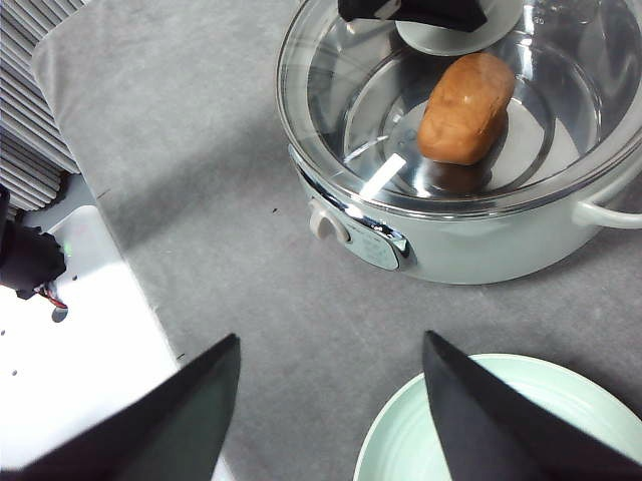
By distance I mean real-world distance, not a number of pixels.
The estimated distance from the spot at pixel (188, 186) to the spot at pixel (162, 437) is 0.427 metres.
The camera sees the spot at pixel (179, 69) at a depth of 0.550 metres.
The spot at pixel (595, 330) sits 0.327 metres from the camera.
